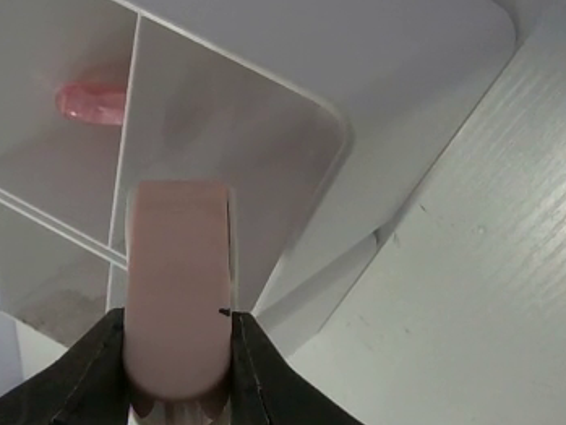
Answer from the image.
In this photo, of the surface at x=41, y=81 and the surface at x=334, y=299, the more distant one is the surface at x=334, y=299.
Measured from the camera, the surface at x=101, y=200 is 21.1 centimeters away.
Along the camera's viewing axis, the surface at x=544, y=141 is 18.4 centimeters out.
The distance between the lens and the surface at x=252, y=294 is 20.5 centimeters.
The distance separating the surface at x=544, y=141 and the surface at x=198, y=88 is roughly 9.5 centimeters.
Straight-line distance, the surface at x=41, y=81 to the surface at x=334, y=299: 14.2 centimeters.
